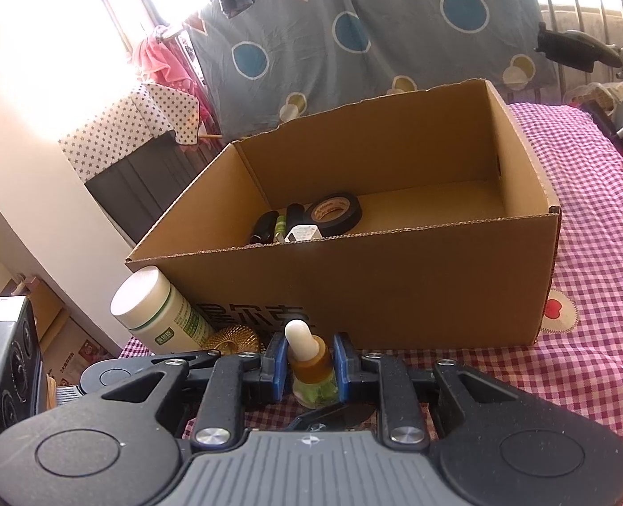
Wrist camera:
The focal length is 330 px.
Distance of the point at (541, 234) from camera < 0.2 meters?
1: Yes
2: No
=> 1
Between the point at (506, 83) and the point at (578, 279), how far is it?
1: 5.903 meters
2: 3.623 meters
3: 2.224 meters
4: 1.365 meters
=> 4
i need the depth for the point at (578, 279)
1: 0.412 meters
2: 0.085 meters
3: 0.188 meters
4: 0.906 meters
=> 3
